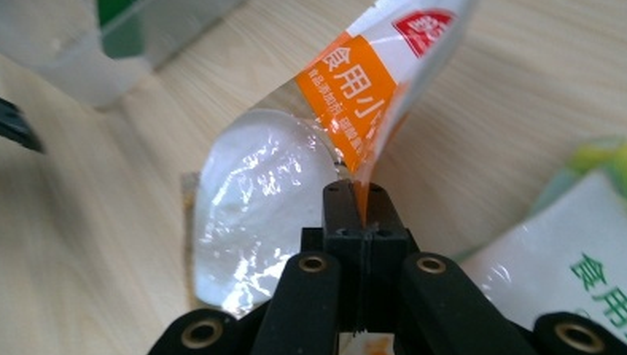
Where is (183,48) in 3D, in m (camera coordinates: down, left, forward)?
(-0.109, 0.110, 0.294)

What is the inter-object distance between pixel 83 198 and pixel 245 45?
0.539ft

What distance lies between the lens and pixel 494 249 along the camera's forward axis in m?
0.116

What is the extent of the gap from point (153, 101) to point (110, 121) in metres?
0.037

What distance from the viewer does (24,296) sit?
0.692ft

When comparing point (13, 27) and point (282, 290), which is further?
point (13, 27)

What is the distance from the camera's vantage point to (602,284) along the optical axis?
0.108 metres

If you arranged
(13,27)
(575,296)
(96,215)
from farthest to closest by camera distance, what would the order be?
(13,27) > (96,215) > (575,296)

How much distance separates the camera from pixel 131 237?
0.214 metres

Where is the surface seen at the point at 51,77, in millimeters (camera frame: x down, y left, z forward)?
(-68, 179, 236)

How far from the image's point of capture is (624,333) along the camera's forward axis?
0.102 m

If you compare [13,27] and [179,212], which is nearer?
[179,212]

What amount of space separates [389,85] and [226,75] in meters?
0.164

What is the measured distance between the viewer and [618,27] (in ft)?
0.660

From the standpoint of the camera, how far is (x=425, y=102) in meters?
0.209

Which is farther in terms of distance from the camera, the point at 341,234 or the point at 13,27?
the point at 13,27

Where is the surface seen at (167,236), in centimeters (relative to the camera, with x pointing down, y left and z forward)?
(3.5, 8.8, 20.8)

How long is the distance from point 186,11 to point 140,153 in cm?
11.7

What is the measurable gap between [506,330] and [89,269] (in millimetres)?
231

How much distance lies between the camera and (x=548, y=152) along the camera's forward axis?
17.6 centimetres

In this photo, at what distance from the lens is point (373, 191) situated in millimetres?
107

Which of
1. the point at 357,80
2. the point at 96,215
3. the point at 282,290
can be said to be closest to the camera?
the point at 282,290

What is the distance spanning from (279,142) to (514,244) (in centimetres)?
9.8
